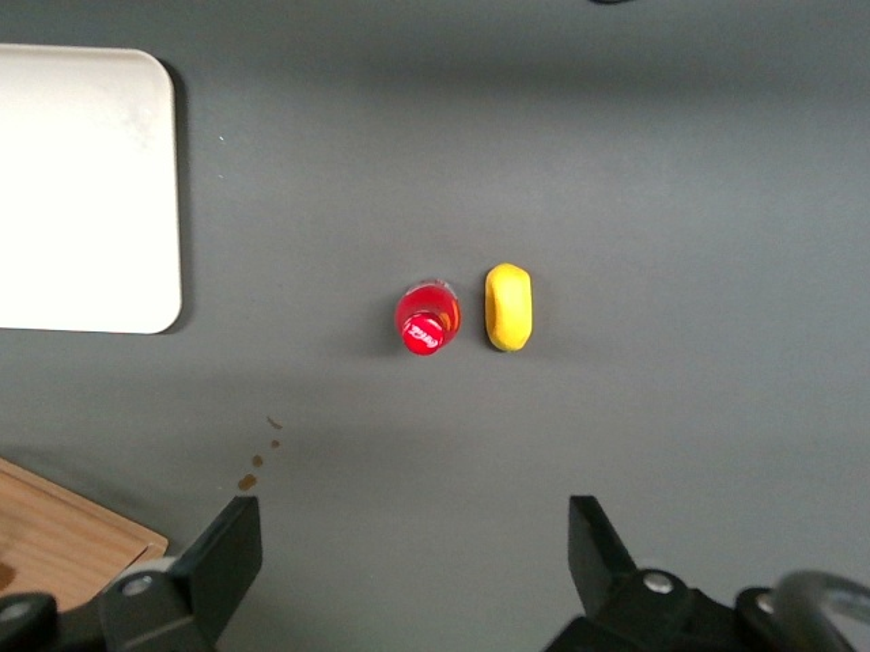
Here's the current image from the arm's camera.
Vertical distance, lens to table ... 521 millimeters
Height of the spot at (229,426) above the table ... 0 millimeters
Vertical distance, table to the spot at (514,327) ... 43 millimeters
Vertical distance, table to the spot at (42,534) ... 69 millimeters
